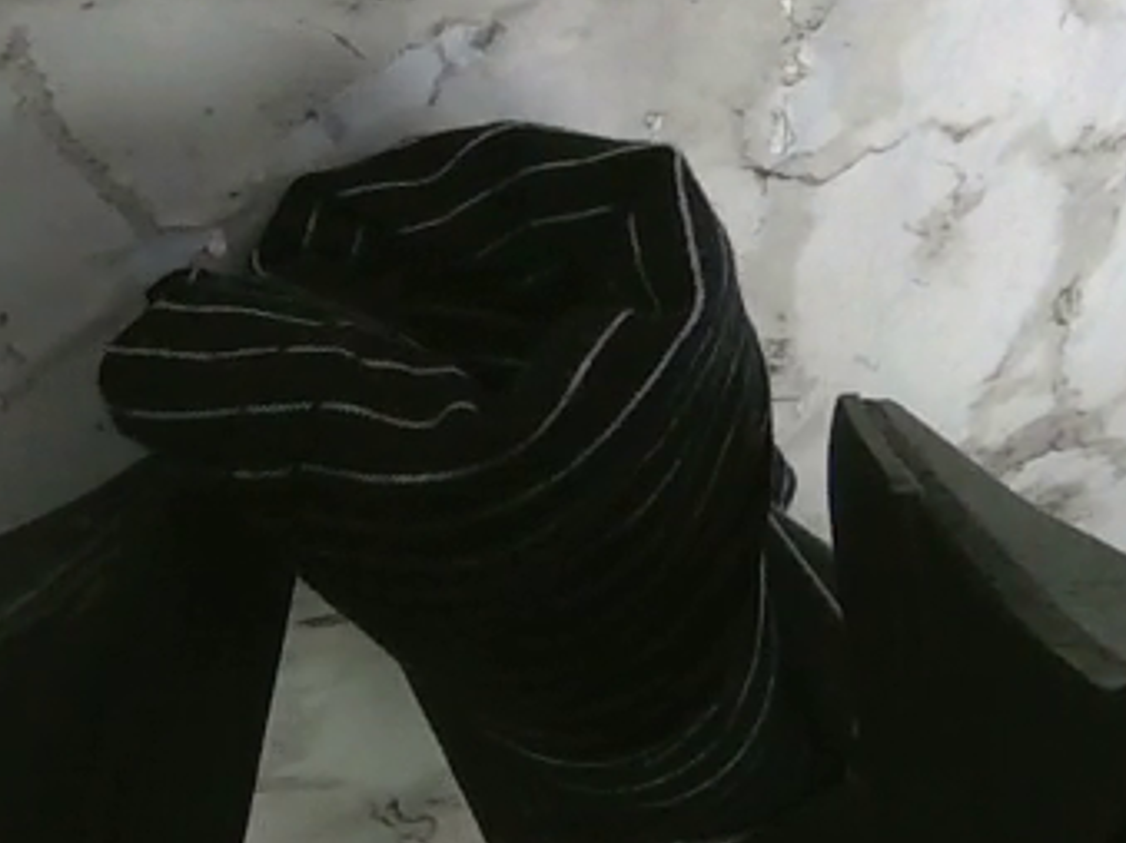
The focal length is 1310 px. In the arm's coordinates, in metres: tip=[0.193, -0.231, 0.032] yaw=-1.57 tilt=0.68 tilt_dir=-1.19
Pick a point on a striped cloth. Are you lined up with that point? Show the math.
Striped cloth: at (616, 486)
Spot straight below the gripper: (563, 426)
Error right in the image ≈ -0.014 m (as if seen from straight overhead; perspective puts the point's pixel right of the landing spot)
Error up in the image ≈ 0.022 m (as if seen from straight overhead; perspective puts the point's pixel below the landing spot)
Image right, in the arm's axes = (cos(yaw), sin(yaw)) = (cos(-1.57), sin(-1.57)) = (0.001, -1.000)
Image up, in the arm's axes = (-sin(yaw), cos(yaw)) = (1.000, 0.001)
Move = error right × image right + error up × image up = -0.014 × (0.001, -1.000) + 0.022 × (1.000, 0.001) = (0.022, 0.014) m
New position = tip + move = (0.193, -0.231) + (0.022, 0.014) = (0.215, -0.217) m
Length of the move = √(0.022² + 0.014²) = 0.026 m
Lined up (within 0.02 m)? 0.026 ≥ 0.02, so no
